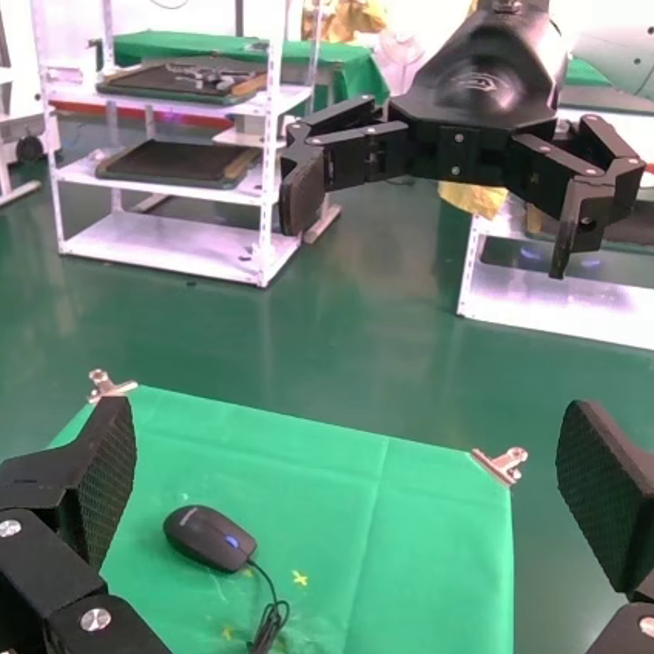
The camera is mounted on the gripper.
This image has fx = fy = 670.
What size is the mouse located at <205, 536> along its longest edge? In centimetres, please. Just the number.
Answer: 9.5
